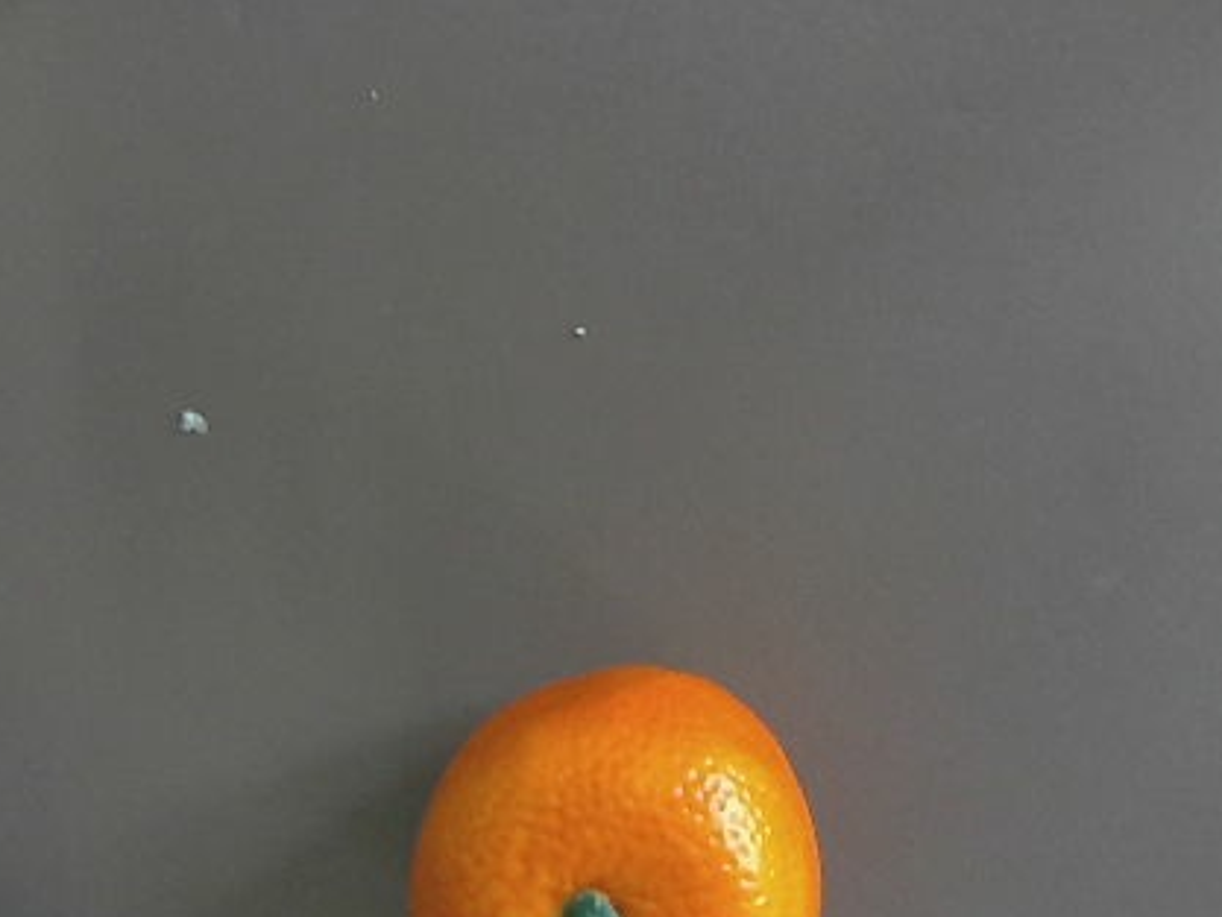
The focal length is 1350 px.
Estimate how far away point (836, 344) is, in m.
0.276
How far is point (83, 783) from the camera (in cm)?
28.1
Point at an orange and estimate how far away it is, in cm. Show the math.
Pixel: (619, 842)
Edge pixels: (414, 868), (819, 868)
Size in pixels = 819 - 414 = 405 px
Real size ≈ 6.8 cm
Depth = focal length * real size / size in pixels = 1350 * 6.8 / 405 = 22.7 cm
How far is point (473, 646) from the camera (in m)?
0.276
